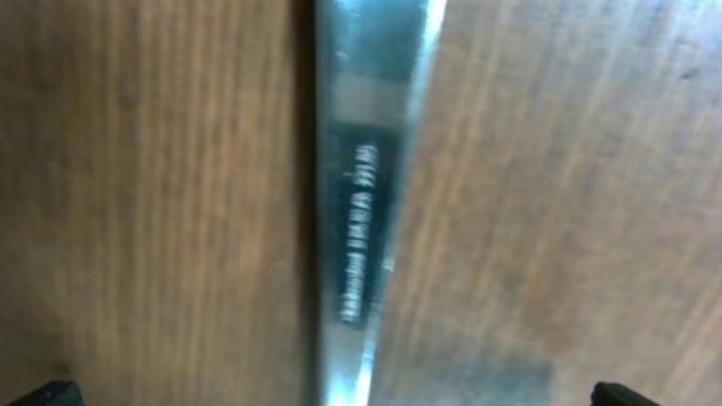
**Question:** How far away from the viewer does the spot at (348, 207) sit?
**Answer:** 8.5 centimetres.

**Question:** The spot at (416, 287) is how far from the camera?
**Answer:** 9.6 centimetres.

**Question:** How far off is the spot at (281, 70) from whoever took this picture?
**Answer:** 8.0 centimetres.

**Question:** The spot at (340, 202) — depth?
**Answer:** 8.4 centimetres.

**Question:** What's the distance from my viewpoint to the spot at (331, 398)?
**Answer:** 10.1 centimetres.

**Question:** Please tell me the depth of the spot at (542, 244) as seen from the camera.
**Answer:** 9.4 centimetres.

